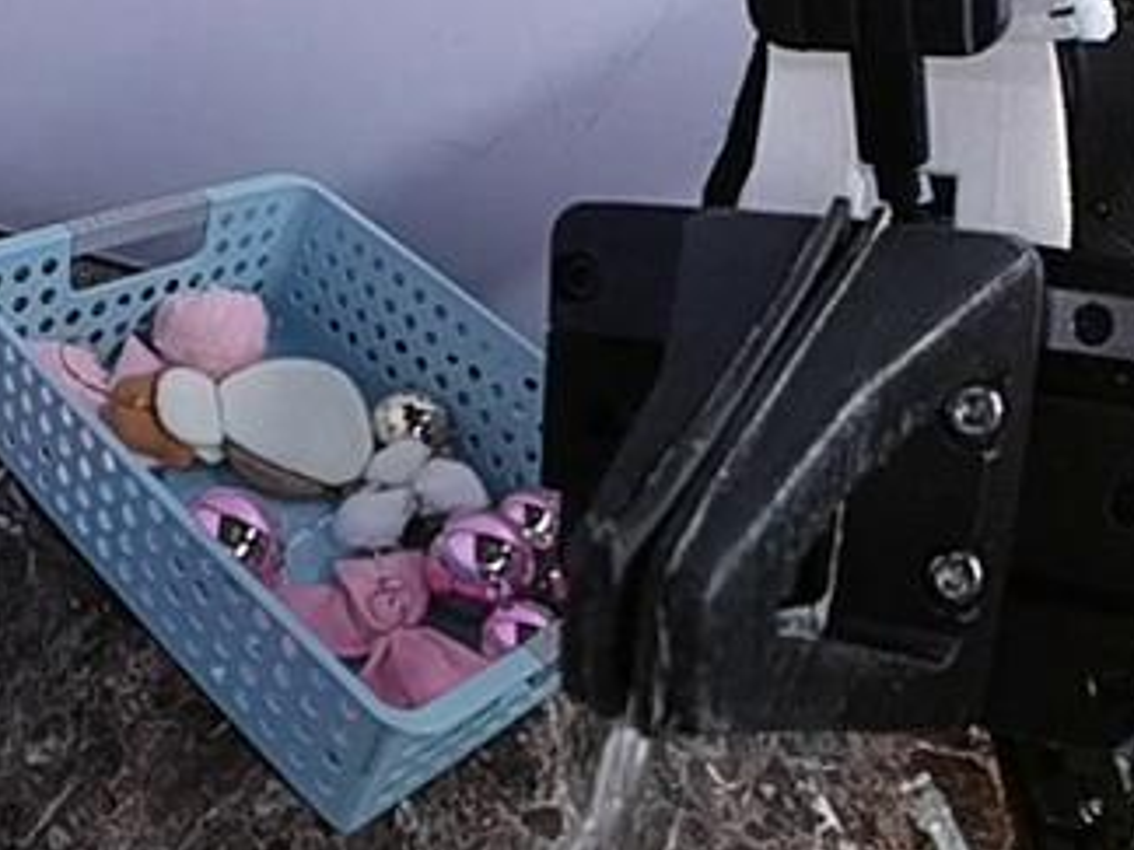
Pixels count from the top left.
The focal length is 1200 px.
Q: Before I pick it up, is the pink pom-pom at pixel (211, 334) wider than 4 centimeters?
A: Yes
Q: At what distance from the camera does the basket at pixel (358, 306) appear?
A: About 60.4 centimeters
